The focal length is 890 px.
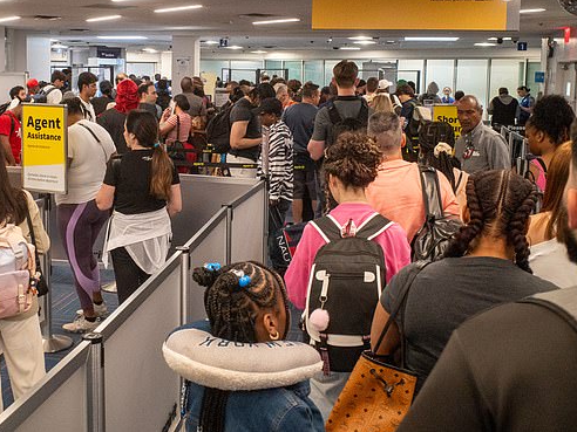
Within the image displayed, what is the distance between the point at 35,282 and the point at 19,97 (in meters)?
8.09

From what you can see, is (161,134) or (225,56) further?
(225,56)

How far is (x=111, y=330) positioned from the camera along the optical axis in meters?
2.85

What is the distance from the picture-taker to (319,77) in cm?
3621

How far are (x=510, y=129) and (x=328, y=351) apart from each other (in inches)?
468

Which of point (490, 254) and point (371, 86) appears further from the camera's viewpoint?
point (371, 86)

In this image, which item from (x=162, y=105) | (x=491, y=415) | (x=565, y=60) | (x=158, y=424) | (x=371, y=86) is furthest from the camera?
(x=565, y=60)

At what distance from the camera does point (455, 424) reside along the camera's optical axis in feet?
3.97

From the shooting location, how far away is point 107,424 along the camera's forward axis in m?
2.92

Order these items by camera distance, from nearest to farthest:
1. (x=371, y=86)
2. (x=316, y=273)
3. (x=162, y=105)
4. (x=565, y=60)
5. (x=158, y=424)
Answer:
1. (x=316, y=273)
2. (x=158, y=424)
3. (x=371, y=86)
4. (x=162, y=105)
5. (x=565, y=60)

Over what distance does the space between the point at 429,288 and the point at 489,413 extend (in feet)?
3.65

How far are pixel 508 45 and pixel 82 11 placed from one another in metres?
18.0

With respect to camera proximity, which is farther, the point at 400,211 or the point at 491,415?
the point at 400,211

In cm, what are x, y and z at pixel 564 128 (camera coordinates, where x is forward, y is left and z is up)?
(459, -142, 45)

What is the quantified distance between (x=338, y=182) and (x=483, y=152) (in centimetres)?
298

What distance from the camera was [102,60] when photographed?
1473 inches

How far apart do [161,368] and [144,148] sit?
219 cm

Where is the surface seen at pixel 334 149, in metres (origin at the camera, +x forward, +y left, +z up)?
(3.63, -0.19, 0.27)

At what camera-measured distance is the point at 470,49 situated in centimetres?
3234

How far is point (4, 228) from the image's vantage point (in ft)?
13.8

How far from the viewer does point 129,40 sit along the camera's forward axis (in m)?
31.3

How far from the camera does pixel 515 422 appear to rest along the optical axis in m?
1.19

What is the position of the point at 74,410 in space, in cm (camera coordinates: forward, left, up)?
(253, 61, -56)
